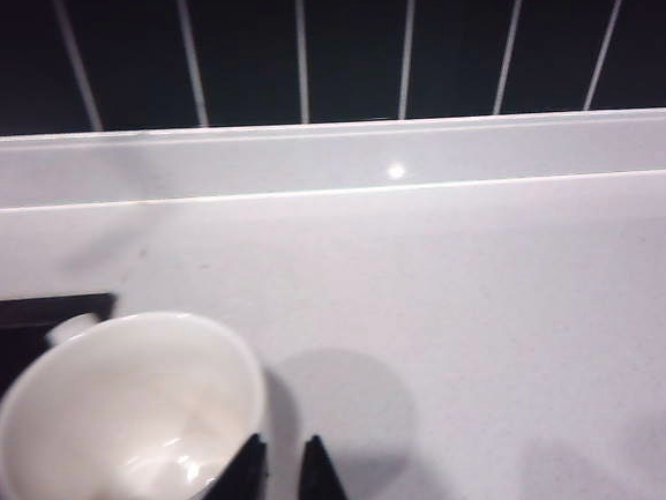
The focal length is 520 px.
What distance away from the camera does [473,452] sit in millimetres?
258

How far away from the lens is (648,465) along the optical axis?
0.830 feet

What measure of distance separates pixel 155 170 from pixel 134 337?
0.228m

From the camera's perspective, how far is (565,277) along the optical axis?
35.8cm

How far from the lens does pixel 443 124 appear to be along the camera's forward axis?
41.9 cm

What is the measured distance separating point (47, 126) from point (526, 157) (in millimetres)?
376

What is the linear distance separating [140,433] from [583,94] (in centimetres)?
40.6

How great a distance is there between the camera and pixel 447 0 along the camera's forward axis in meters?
0.369

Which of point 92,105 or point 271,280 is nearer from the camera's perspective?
point 271,280

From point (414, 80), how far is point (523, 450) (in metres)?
0.273

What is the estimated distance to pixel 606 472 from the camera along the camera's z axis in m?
0.250

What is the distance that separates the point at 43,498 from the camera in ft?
0.571

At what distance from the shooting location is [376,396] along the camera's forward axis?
0.929ft

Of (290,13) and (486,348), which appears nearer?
(486,348)

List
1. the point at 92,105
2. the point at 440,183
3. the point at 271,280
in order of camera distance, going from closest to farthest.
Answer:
the point at 271,280 → the point at 92,105 → the point at 440,183

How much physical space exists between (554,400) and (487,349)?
0.146 feet

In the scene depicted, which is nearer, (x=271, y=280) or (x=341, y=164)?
(x=271, y=280)

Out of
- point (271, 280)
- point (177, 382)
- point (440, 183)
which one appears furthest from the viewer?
point (440, 183)

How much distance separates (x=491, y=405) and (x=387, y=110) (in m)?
0.241

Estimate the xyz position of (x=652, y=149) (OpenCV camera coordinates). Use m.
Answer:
(0.275, -0.086, 0.451)

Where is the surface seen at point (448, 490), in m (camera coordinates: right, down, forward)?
(0.054, 0.111, 0.244)

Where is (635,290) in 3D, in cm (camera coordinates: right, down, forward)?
(20.1, 2.7, 34.9)

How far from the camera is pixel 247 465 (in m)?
0.086
